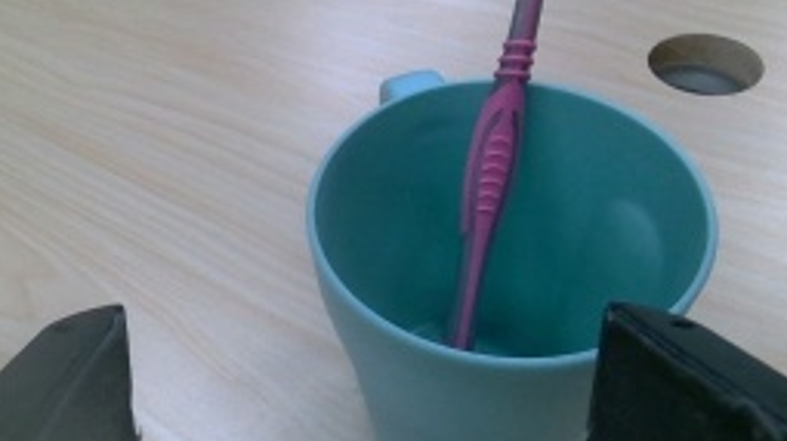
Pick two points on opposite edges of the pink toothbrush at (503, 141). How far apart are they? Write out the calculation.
Real size ≈ 1.3 cm
Edge pixels: (473, 134), (521, 146)
Size in pixels = √((521 - 473)² + (146 - 134)²) = 49 px
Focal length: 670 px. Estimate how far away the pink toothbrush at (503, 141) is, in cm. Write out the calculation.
Distance from the camera = focal length · real size / size in pixels = 670 · 1.3 / 49 = 17.8 cm
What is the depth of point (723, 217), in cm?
26.5
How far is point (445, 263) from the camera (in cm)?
21.8
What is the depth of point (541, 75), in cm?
33.1
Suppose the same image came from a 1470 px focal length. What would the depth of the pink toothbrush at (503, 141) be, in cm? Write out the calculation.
Distance from the camera = focal length · real size / size in pixels = 1470 · 1.3 / 49 = 39.0 cm
